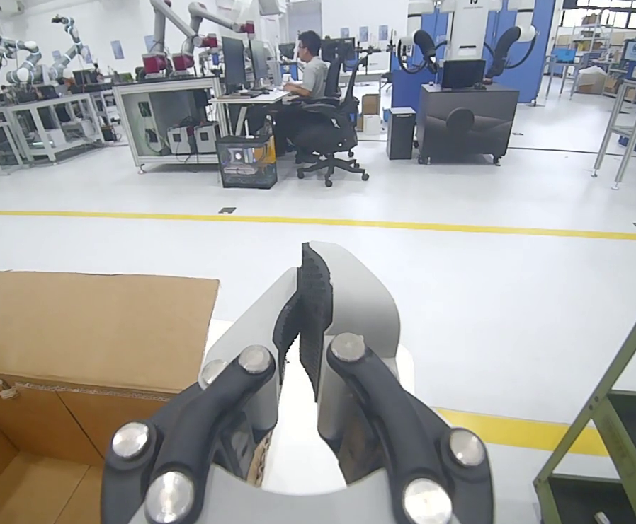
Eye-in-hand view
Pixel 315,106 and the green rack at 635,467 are 9.6 ft apart.
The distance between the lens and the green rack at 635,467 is 1.7 ft.
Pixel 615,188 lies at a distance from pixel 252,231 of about 9.5 ft.
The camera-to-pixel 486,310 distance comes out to 5.0 ft.
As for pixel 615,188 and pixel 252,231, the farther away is pixel 615,188.
